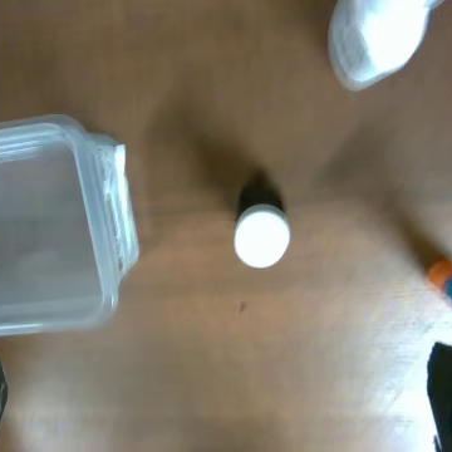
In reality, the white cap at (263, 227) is 3.0 centimeters wide.
